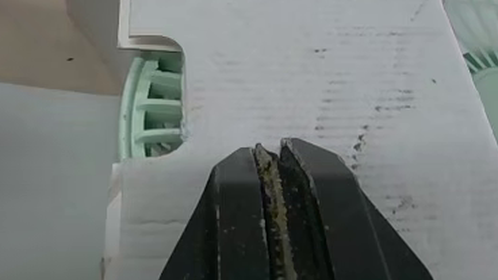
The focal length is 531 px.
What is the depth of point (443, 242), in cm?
9.9
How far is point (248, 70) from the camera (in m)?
0.117
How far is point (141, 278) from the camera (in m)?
0.095
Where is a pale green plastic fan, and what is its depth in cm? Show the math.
Pixel: (154, 95)
Edge pixels: (121, 105), (182, 105)
Span in the image = 182 - 121 = 61 px
Physical span ≈ 1.3 cm
Depth = focal length * physical span / span in the image = 531 * 1.3 / 61 = 11.3 cm
